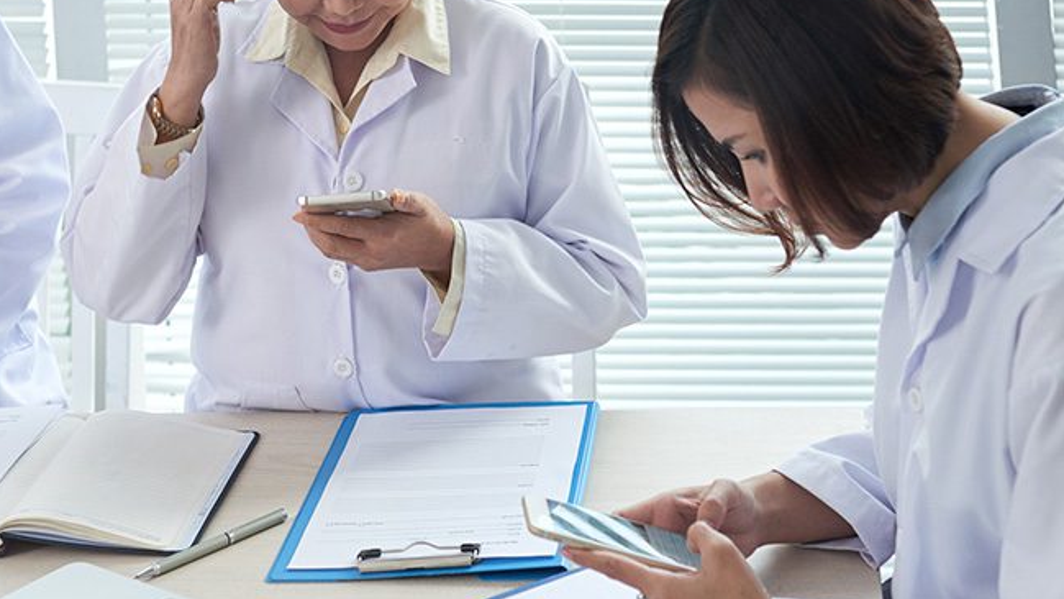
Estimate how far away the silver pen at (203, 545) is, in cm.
138.3
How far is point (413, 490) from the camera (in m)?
1.482
